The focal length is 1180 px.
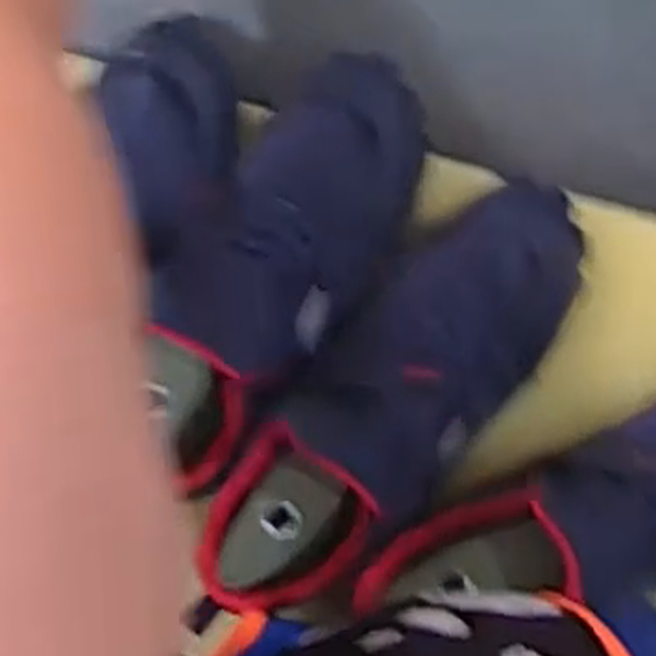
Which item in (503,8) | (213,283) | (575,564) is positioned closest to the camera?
(575,564)

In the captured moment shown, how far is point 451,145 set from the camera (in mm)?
602

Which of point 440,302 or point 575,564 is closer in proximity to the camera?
point 575,564

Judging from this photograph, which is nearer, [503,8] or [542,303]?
[542,303]

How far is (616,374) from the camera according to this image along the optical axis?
0.549 metres

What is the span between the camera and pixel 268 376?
1.668 feet

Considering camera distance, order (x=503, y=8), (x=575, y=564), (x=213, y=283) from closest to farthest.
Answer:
(x=575, y=564), (x=213, y=283), (x=503, y=8)

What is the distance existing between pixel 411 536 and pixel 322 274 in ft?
0.398

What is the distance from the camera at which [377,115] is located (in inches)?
21.29

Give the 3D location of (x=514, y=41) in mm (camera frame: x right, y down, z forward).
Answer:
(98, -150, 612)

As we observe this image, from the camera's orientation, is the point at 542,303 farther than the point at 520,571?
Yes

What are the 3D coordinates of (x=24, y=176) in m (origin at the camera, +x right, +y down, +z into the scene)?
(-0.075, -0.038, 0.298)

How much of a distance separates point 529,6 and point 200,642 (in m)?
0.357

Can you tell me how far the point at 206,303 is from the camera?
1.617 feet

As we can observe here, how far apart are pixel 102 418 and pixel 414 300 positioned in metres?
0.259

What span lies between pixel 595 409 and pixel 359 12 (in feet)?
0.795

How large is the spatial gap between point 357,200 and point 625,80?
0.170 meters

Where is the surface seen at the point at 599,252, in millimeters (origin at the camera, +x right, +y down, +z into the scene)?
(126, -35, 543)

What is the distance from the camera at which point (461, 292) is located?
513mm

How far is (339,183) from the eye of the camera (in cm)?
53.1

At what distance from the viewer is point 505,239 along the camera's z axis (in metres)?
0.515

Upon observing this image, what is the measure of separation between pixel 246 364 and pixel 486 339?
0.108m

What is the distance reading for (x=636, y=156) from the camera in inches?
23.68
